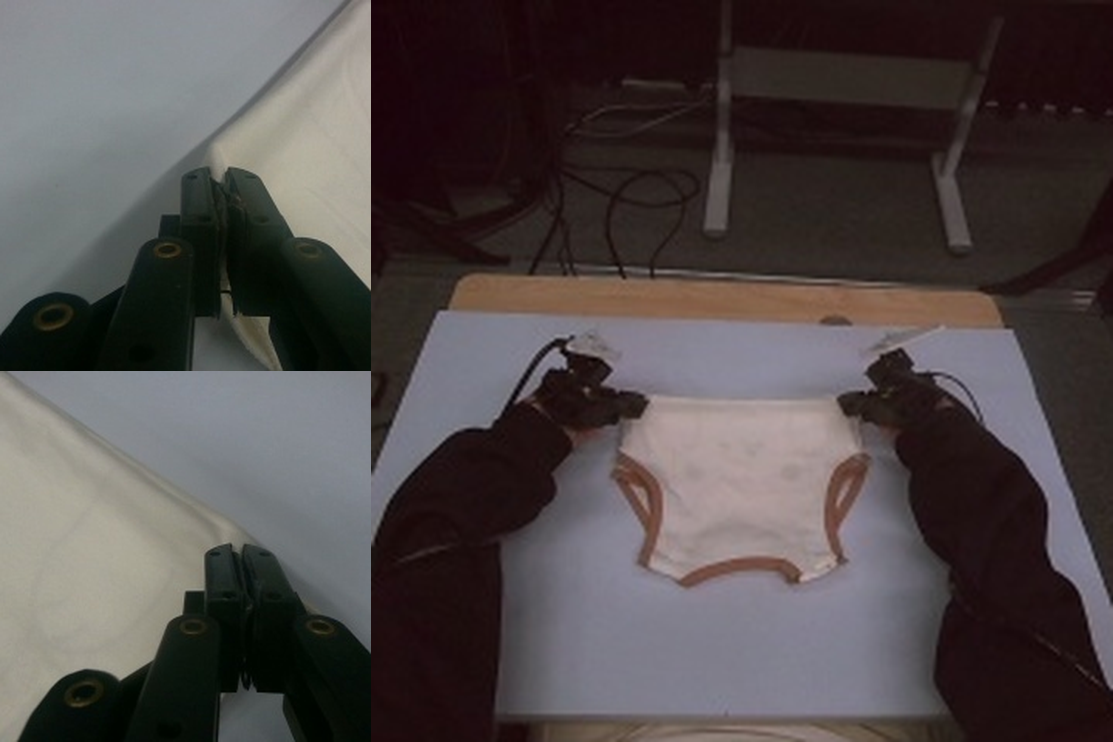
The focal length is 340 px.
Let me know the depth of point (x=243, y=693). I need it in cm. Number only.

10.3

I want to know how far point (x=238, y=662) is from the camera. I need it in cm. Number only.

8.1

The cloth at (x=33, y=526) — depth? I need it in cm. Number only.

14.8

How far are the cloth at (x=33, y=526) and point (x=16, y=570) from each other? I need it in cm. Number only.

2.1

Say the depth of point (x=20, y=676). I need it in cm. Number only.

12.3

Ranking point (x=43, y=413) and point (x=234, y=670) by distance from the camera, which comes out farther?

point (x=43, y=413)

